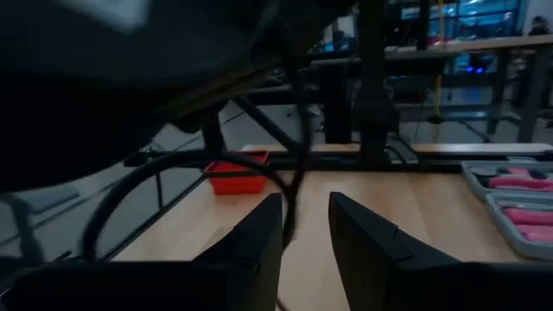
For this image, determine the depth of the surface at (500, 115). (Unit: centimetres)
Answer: 227.9 cm
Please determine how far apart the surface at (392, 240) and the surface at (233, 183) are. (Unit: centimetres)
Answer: 46.8 cm
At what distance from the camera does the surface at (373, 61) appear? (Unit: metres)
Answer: 0.490 m
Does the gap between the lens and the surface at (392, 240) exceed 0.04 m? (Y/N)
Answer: Y
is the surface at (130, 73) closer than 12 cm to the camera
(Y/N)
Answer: Y
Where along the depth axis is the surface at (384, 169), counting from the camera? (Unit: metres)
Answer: 0.558 m
